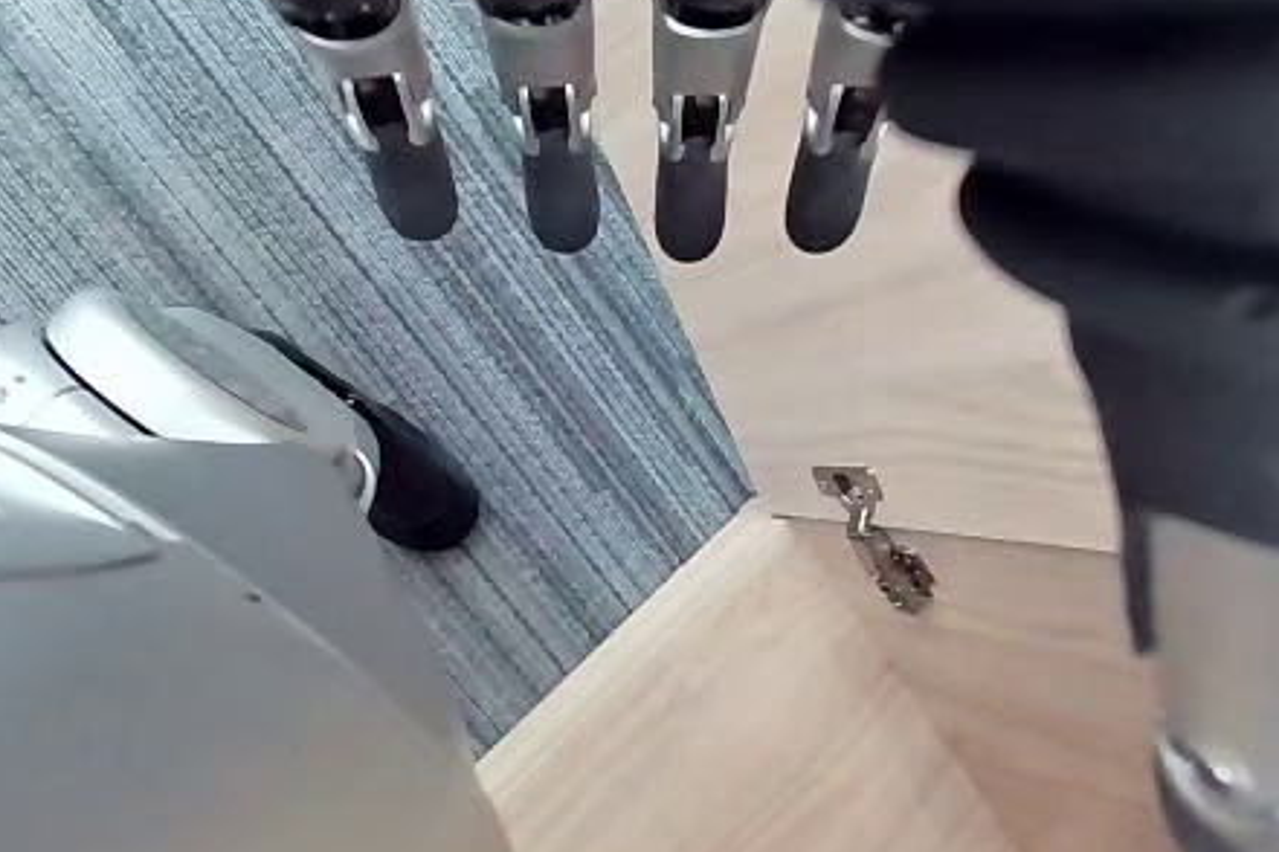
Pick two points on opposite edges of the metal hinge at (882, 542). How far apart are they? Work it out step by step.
Actual size: about 10.3 cm
Edges: (838, 468), (923, 609)
Size in pixels = sqrt((923 - 838)^2 + (609 - 468)^2) = 165 px
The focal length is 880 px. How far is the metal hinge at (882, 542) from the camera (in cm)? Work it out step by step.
Distance = focal length * actual size / size in pixels = 880 * 10.3 / 165 = 54.9 cm
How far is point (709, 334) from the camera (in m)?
0.591
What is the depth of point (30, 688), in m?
0.126
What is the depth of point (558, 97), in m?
0.149
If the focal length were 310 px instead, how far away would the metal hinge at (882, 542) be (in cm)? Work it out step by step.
Distance = focal length * actual size / size in pixels = 310 * 10.3 / 165 = 19.4 cm
